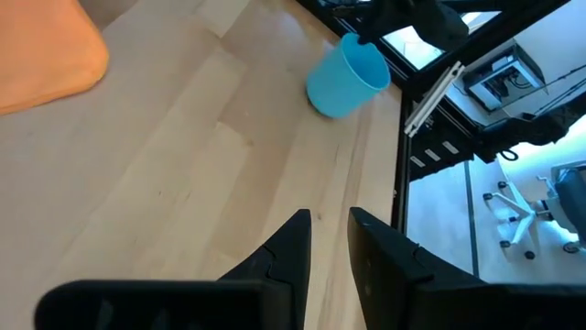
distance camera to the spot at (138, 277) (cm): 23.9
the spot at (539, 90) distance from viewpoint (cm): 294.2
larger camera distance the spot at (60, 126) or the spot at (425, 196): spot at (425, 196)
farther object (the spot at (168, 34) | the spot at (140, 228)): spot at (168, 34)
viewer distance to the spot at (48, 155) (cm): 23.5
